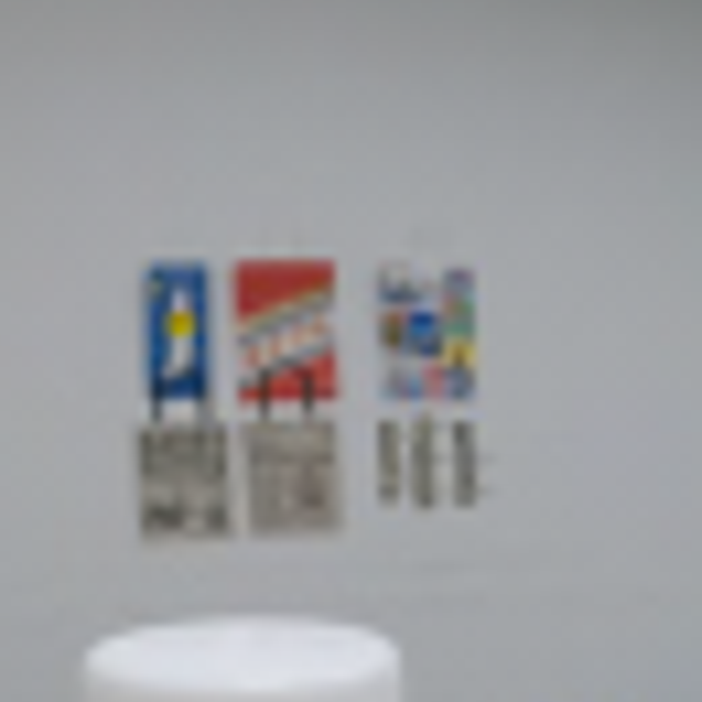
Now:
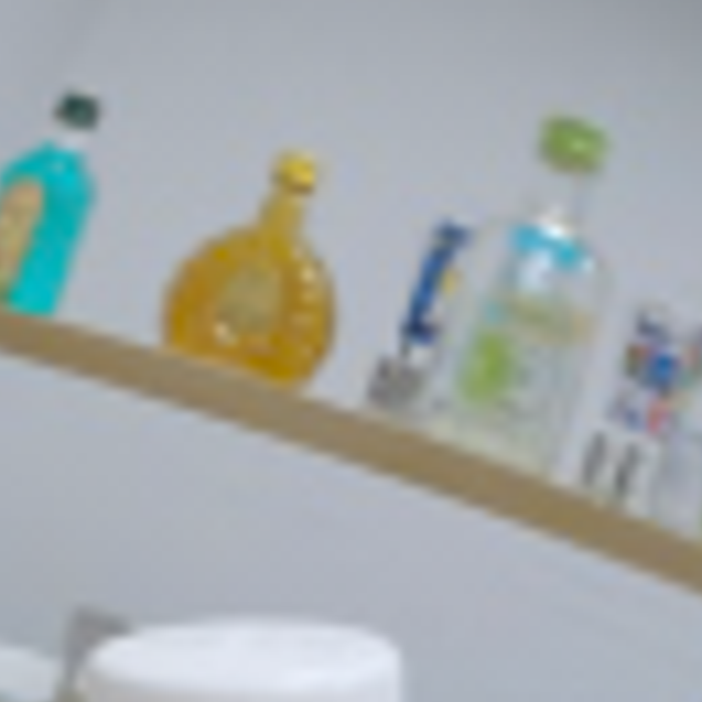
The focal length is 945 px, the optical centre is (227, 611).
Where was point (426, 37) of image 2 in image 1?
[65, 76]
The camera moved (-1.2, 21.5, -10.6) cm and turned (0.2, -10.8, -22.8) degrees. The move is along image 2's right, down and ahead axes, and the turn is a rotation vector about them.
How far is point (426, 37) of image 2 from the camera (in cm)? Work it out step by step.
In image 1: (65, 76)
Lens distortion: too large to triangulate
Depth by eye ≈ 186.9 cm
